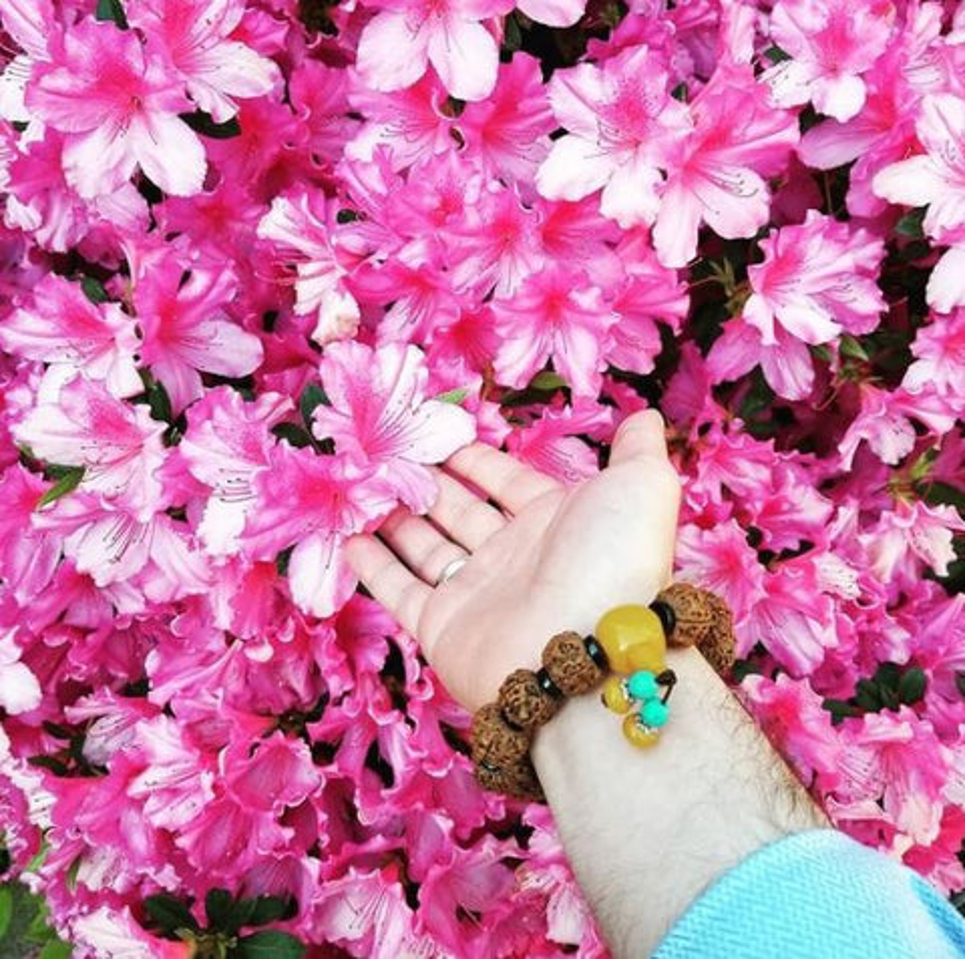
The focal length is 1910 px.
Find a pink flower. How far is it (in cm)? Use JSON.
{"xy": [722, 165], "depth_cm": 58.6}
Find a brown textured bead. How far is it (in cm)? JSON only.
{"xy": [720, 638], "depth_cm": 53.9}
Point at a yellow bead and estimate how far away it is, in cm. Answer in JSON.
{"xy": [632, 640], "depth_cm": 50.8}
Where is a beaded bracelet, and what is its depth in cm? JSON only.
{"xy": [588, 670], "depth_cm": 51.0}
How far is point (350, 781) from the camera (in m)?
0.607
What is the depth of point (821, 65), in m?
0.604
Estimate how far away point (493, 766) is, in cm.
52.7
